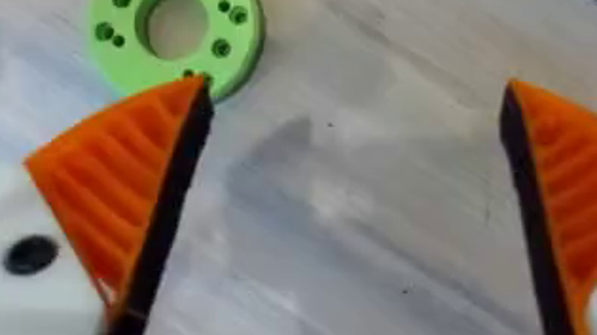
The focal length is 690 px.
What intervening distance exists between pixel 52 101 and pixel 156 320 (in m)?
0.13

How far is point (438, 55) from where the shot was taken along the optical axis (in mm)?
369

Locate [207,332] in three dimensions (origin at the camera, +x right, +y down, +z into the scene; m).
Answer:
(-0.047, 0.086, 0.380)

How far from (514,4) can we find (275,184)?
6.39 inches

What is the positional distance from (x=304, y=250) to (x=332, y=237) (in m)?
0.02

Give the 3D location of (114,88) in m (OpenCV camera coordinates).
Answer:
(-0.098, -0.043, 0.376)

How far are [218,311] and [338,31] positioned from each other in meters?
0.16

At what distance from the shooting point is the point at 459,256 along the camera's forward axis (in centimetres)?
37.3

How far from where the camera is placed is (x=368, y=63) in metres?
0.37

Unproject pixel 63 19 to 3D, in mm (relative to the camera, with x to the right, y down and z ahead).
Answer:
(-127, -80, 376)

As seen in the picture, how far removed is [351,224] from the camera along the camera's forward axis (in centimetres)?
37.4

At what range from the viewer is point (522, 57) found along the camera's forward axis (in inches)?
14.44

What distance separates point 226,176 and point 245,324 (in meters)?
0.08

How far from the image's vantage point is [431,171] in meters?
0.37

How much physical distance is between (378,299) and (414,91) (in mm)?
113

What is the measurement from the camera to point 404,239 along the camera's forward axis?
0.37 m

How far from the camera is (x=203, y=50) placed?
0.35 metres

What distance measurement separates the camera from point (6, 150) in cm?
38.1
